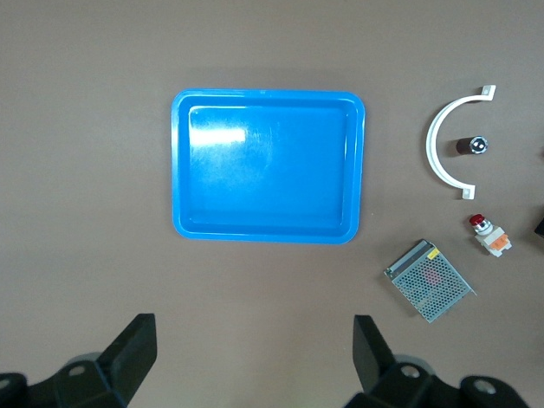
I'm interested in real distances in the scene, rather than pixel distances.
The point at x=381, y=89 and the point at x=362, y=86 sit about 3.4 centimeters from each other.
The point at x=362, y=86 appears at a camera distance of 59.2 centimeters.
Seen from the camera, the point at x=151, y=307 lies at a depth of 66.2 centimeters.
